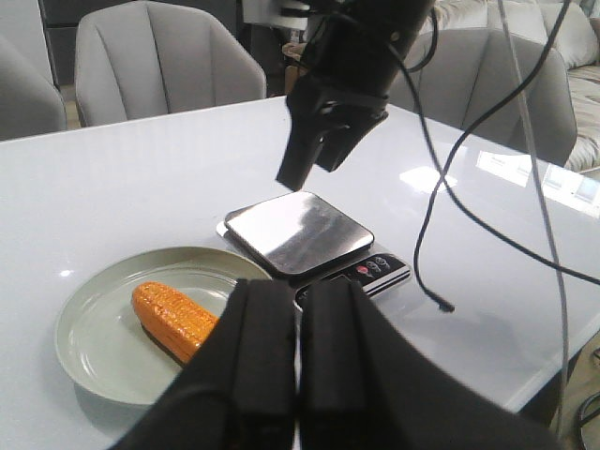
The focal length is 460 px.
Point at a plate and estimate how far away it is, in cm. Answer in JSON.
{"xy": [105, 351], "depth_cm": 39.8}
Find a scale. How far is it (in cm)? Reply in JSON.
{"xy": [303, 239], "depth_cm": 51.7}
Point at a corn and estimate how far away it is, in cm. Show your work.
Position in the image: (175, 321)
Endpoints: (153, 336), (183, 295)
Size in pixels = sqrt((183 - 153)^2 + (336 - 295)^2) = 51 px
True size: about 4.2 cm
Distance = focal length * true size / size in pixels = 460 * 4.2 / 51 = 37.9 cm
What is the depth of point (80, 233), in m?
0.567
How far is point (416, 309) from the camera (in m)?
0.487
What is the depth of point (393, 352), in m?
0.079
